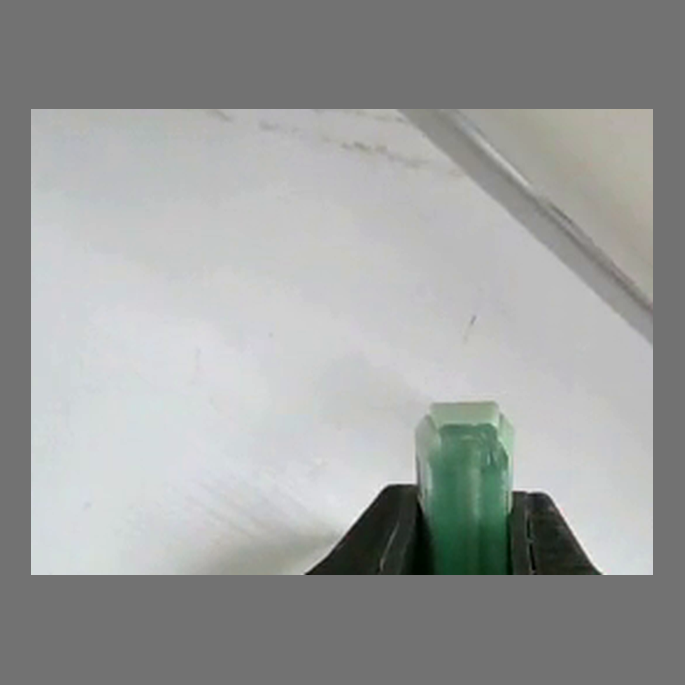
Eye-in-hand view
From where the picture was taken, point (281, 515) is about 384 millimeters away.
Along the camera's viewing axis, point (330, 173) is 433 millimeters out.
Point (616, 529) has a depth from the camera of 443 millimeters.
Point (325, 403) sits 403 millimeters from the camera.
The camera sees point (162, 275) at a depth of 393 millimeters.
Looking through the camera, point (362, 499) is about 399 millimeters away.
